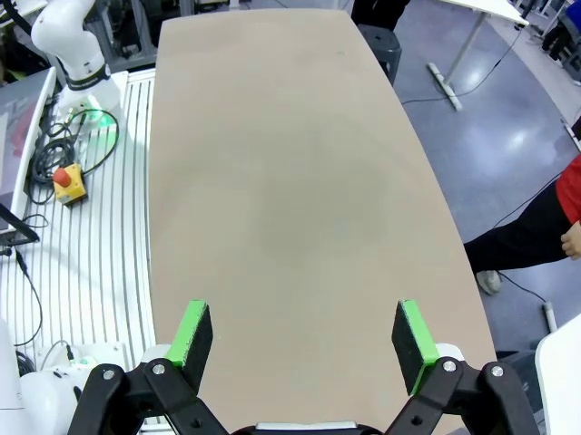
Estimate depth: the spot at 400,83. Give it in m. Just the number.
2.13
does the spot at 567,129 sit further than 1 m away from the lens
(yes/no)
yes
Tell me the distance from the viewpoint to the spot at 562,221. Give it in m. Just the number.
0.75
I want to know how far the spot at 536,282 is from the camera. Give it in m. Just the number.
1.58
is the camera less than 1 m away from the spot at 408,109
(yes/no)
no
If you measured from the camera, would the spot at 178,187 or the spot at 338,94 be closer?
spot at 178,187
